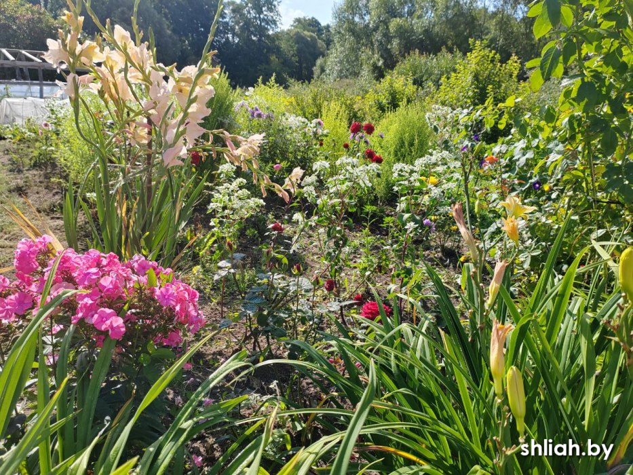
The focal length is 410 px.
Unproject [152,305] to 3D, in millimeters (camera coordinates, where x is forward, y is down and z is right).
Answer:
(1163, 192, -463)

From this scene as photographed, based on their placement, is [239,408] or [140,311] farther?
[239,408]

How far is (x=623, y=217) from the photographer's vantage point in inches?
77.3

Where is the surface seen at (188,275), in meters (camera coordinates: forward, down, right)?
(2.64, 0.25, -0.82)

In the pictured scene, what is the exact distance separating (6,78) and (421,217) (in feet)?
61.6

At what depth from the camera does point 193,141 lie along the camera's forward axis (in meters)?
1.44

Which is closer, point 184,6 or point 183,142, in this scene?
point 183,142

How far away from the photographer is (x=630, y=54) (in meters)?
1.72

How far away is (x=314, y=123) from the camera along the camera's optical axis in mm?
4547

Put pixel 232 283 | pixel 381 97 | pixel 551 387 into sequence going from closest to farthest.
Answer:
pixel 551 387
pixel 232 283
pixel 381 97

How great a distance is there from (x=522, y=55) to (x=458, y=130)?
74.4 feet

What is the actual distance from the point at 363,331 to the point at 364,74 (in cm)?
1800

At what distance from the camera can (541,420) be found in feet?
3.41

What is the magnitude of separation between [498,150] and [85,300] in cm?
251

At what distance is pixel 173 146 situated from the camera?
1275mm

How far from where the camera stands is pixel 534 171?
225 cm

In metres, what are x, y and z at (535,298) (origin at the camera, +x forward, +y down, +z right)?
(1.26, 0.19, 0.67)

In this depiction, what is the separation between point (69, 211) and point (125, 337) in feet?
2.11

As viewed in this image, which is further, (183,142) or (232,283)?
(232,283)

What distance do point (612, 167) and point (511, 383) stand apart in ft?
4.78

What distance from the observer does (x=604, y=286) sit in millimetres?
1321

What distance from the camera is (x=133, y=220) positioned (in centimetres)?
169

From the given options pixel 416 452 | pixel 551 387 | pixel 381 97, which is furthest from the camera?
pixel 381 97
